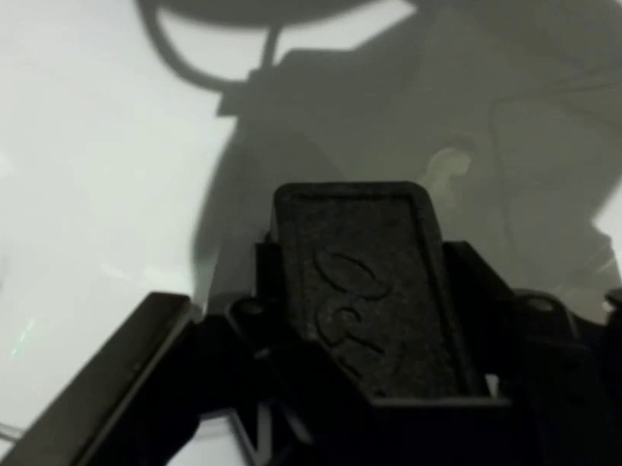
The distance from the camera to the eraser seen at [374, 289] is 158 mm.
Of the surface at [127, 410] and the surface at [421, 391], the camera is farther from the surface at [421, 391].
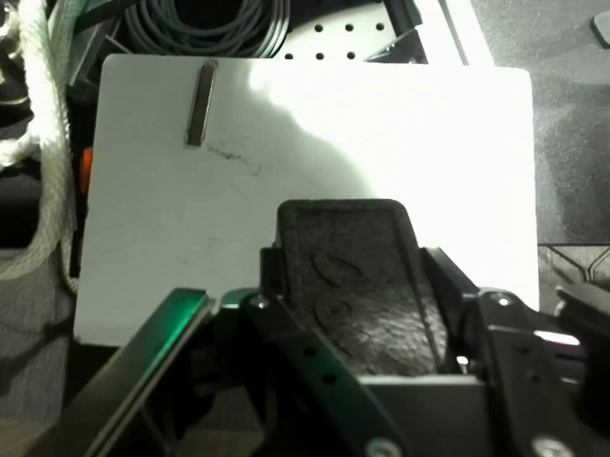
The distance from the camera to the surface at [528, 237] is 314 mm.
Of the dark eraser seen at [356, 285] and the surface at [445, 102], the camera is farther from the surface at [445, 102].
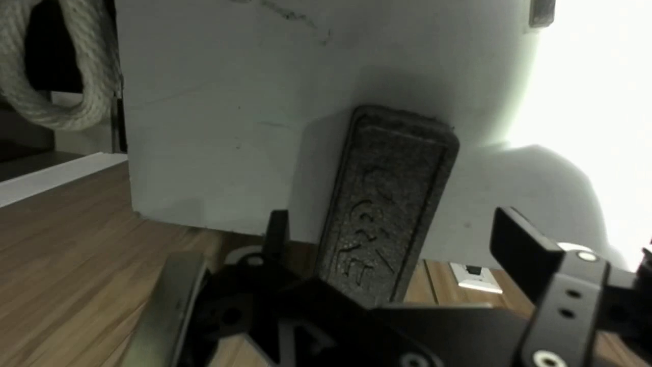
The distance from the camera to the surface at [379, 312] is 89 mm.
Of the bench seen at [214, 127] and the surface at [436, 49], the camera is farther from the bench seen at [214, 127].
